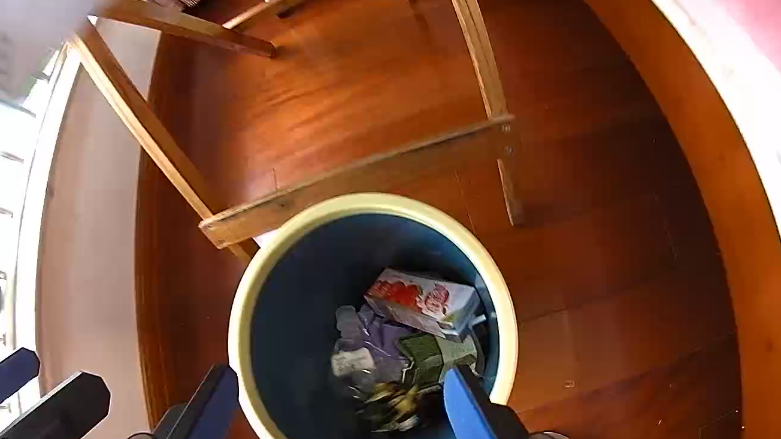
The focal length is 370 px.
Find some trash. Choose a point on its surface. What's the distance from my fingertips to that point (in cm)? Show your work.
Where the fingertips would meet: pixel (345, 368), depth ≈ 12.9 cm
Trash: pixel (436, 306), depth ≈ 38.2 cm
Ahead = object depth - fingertip depth = 38.2 - 12.9 = 25.3 cm
Right of the fingertips ≈ 10.0 cm
Down from the fingertips ≈ 0.6 cm
Distance = sqrt(ahead^2 + right^2 + down^2) = sqrt(25.3^2 + 10.0^2 + 0.6^2) = 27.2 cm
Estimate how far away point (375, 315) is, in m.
0.461
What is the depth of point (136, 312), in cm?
63.0
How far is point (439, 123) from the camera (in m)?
0.540
